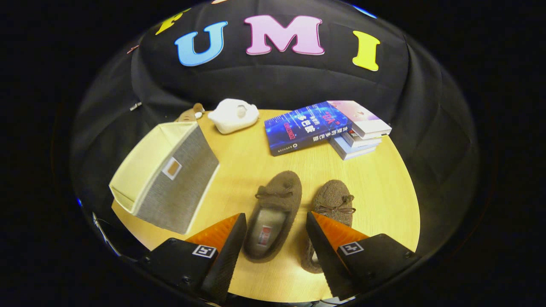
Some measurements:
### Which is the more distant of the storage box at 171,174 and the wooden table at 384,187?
The wooden table

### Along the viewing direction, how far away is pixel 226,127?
478 millimeters

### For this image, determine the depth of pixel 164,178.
198 millimeters

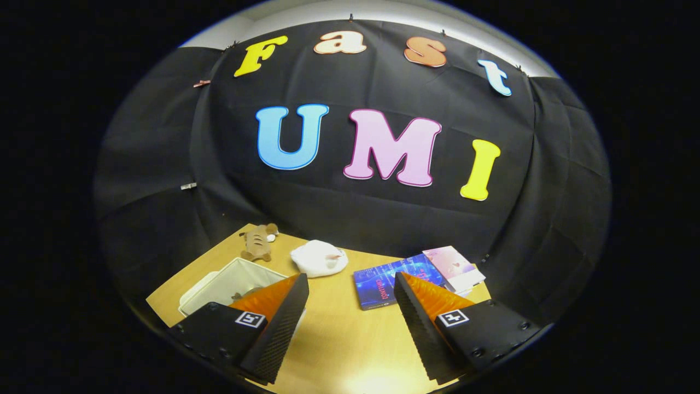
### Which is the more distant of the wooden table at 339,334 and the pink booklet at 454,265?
The pink booklet

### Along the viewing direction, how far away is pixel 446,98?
548 millimeters

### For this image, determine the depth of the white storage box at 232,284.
355 millimeters

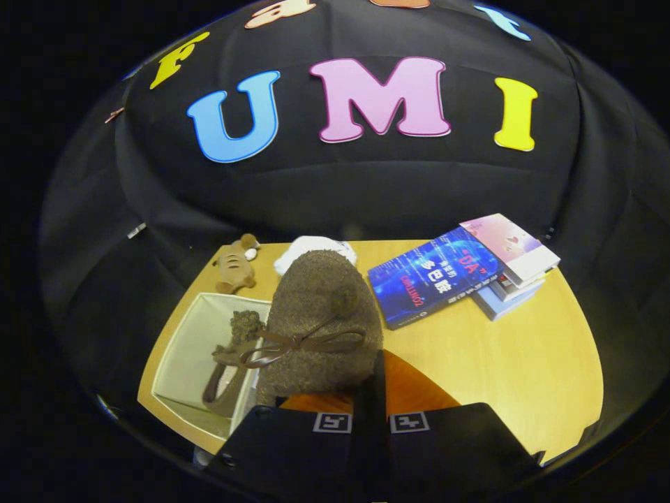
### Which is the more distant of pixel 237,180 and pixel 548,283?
Pixel 237,180

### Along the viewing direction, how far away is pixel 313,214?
744 millimeters

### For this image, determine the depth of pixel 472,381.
286 millimeters

